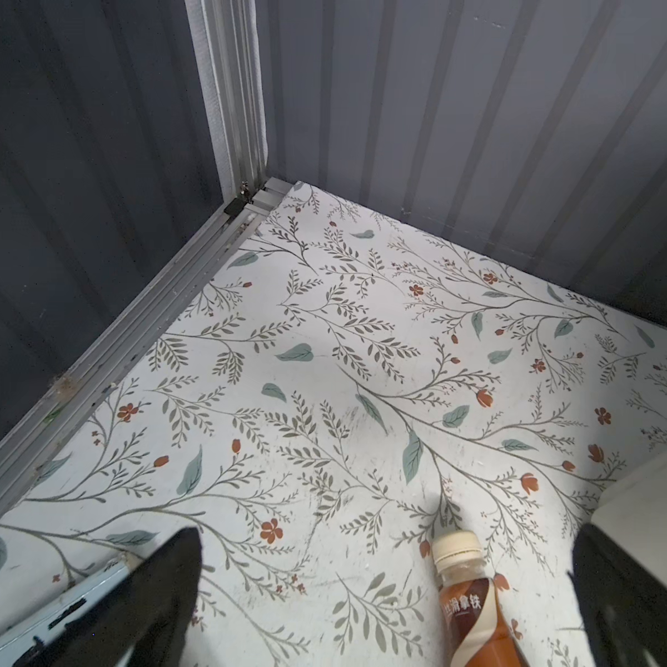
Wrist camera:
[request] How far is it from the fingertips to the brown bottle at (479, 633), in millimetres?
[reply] 172 mm
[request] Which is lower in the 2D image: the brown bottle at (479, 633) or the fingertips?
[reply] the brown bottle at (479, 633)
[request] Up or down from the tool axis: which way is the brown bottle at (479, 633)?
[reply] down
